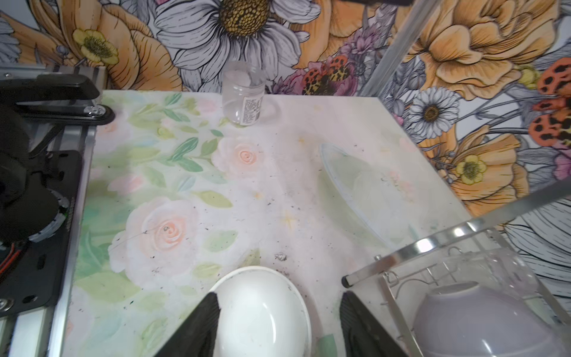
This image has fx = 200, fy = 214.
From where the fingers are now, what move reaches the white bowl at <264, 326>? Give all three directions. Answer in a sentence.
The three-part move needed to put the fingertips on the white bowl at <264, 326> is 1.6 centimeters to the left, 16.2 centimeters down and 8.6 centimeters forward.
